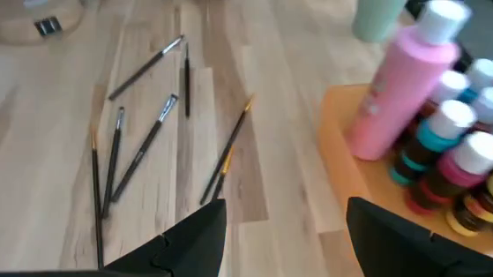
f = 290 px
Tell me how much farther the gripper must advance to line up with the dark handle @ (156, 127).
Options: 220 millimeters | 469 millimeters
220 millimeters
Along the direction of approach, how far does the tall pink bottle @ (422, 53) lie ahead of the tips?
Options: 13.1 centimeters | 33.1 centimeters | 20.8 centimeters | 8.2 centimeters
13.1 centimeters
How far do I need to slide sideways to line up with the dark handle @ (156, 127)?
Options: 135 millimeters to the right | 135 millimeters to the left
135 millimeters to the left
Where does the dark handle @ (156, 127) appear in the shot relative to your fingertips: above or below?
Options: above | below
above
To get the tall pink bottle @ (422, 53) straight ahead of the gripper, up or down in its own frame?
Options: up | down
up
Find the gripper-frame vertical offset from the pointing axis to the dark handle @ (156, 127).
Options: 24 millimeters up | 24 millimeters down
24 millimeters down
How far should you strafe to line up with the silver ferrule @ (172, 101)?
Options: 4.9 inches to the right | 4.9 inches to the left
4.9 inches to the left
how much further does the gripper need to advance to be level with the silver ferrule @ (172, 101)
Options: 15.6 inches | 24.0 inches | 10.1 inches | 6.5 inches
10.1 inches
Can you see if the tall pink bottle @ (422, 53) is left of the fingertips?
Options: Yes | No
No
